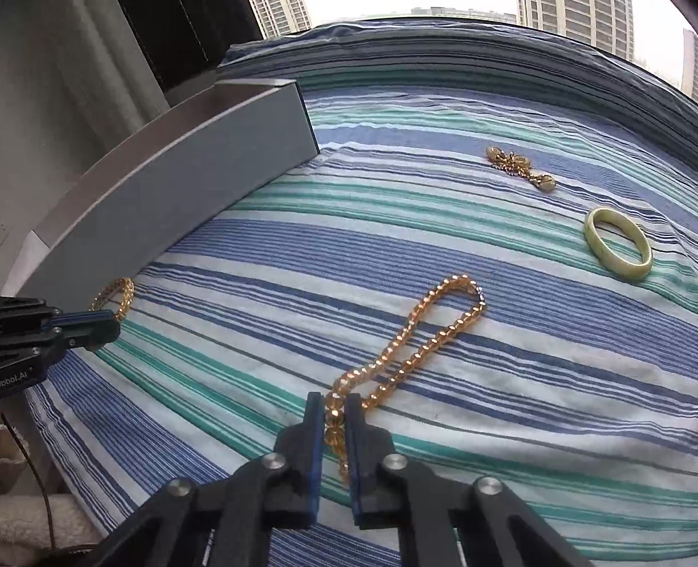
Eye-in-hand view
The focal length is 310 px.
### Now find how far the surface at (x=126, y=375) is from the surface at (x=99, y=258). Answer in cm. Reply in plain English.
It comes to 13.9 centimetres.

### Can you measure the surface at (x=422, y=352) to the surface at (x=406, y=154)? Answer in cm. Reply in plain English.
Roughly 23.6 centimetres.

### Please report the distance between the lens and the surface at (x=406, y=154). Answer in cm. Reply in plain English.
The surface at (x=406, y=154) sits about 32.0 centimetres away.

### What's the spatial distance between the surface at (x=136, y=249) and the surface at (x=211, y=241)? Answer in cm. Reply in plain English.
Somewhere around 9.2 centimetres.

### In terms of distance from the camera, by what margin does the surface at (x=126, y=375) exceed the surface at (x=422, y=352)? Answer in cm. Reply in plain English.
Something like 3.2 centimetres.

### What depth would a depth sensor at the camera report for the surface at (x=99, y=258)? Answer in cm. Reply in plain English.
Maybe 24.9 centimetres.

